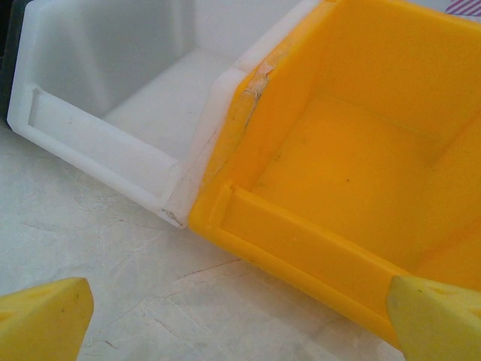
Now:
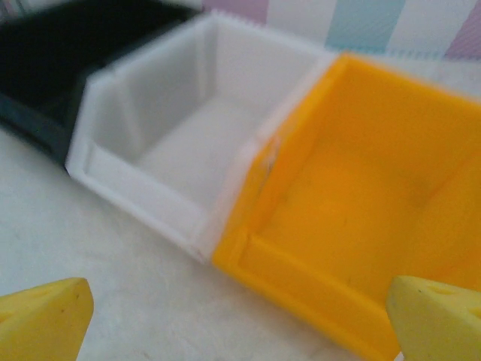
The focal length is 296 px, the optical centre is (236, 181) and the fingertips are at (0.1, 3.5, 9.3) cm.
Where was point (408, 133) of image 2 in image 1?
[417, 77]
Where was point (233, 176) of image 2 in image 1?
[211, 110]
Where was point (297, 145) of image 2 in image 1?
[291, 83]
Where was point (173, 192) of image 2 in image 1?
[138, 141]
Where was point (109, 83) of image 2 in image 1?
[55, 8]
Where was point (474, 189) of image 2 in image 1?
out of view
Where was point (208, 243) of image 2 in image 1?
[183, 200]
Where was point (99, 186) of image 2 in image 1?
[46, 139]
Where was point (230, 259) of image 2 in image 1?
[210, 219]
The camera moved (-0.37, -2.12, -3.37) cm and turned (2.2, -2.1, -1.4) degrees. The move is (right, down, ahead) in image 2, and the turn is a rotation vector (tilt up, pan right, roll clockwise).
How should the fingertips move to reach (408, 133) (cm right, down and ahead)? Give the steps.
Match in image 1: (417, 77)
Lens distortion: small
With the camera's turn undone = (417, 77) rotated by (-2.2, 2.1, 1.4) degrees = (432, 92)
Parallax in y = 92 - 133 = -41 px
Pixels from centre = 92 - 181 = -89 px
Depth = (focal length * move down - pixels from centre * move ahead) / parallax = (296 * (-2.12) - (-89) * (-3.37)) / (-41) = (-627.52 - 299.93) / (-41) = -927.45 / (-41) = 22.6 cm
Right of the camera ≈ 13.3 cm
Down from the camera ≈ -3.7 cm
From the fingertips = (right, down, depth) - fingertips = (13.3, -3.7, 22.6) - (0.1, 3.5, 9.3) = (13.2, -7.2, 13.3) cm
Is that point where the fingertips would close? no
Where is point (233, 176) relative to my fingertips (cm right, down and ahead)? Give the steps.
Match in image 1: (211, 110)
Lens distortion: small
With the camera's turn undone = (211, 110) rotated by (-2.2, 2.1, 1.4) degrees = (224, 122)
Parallax in y = 122 - 176 = -54 px
Pixels from centre = 122 - 181 = -59 px
Depth = (focal length * move down - pixels from centre * move ahead) / parallax = (296 * (-2.12) - (-59) * (-3.37)) / (-54) = (-627.52 - 198.83) / (-54) = -826.35 / (-54) = 15.3 cm
Right of the camera = (x - centre x) * depth / focal length = (233 - 236) * 15.3 / 296 = -0.2 cm
Down from the camera = (y - centre y) * depth / focal length = (176 - 181) * 15.3 / 296 = -0.3 cm
From the fingertips = (right, down, depth) - fingertips = (-0.2, -0.3, 15.3) - (0.1, 3.5, 9.3) = (-0.3, -3.8, 6.0) cm
Is that point where the fingertips would close? no
